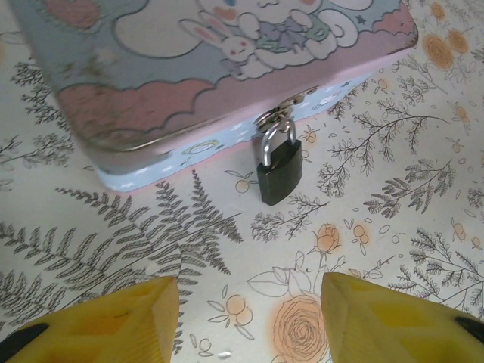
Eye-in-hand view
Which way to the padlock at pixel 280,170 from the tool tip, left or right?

right

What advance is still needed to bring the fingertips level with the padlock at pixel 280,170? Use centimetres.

7.7

